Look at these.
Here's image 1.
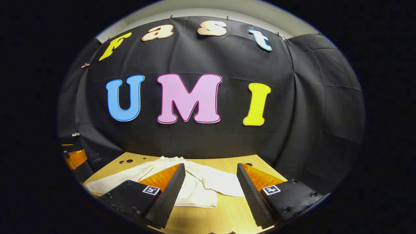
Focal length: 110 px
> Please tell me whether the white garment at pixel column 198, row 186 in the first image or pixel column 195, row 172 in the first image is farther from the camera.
Probably pixel column 195, row 172 in the first image.
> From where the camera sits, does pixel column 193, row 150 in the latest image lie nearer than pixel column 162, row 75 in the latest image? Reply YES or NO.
NO
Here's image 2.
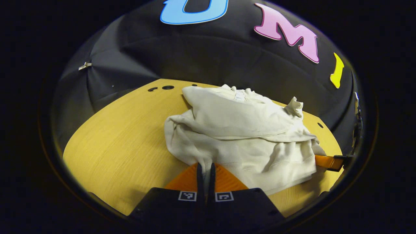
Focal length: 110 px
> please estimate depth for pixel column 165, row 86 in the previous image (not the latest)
50.5 cm, roughly.
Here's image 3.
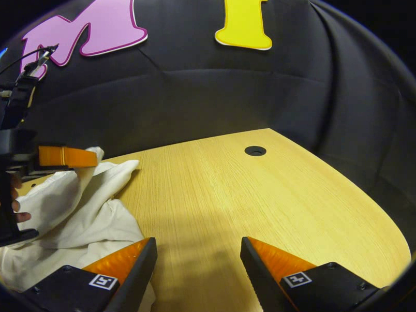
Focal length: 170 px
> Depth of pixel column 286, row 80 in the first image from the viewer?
It's roughly 59.9 cm from the lens.
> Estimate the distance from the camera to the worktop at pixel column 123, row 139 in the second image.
I'd estimate 15.8 cm.
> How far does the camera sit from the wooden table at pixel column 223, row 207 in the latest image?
Roughly 24.1 cm from the viewpoint.
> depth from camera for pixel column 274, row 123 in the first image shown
Around 65.5 cm.
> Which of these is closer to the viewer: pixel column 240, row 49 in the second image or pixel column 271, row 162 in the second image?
The nearer one is pixel column 271, row 162 in the second image.
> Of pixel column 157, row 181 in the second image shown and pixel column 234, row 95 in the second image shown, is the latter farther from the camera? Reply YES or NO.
YES
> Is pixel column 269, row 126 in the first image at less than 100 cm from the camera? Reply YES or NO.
YES
